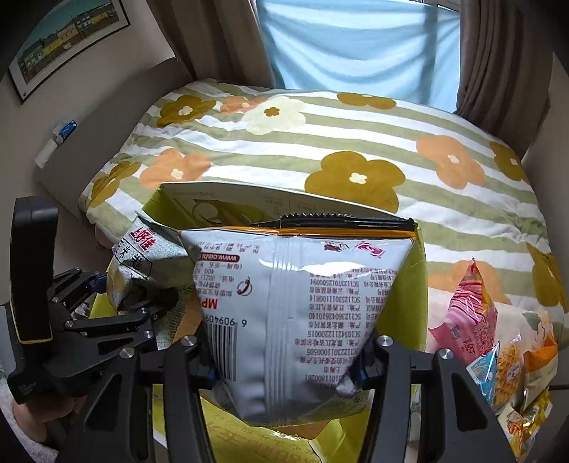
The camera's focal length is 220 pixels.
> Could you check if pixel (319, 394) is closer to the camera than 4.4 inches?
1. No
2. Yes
2
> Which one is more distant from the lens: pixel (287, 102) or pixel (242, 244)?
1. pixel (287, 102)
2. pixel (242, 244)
1
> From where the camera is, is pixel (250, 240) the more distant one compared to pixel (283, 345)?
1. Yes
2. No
1
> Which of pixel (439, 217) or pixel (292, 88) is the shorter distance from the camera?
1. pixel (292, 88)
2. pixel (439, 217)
2
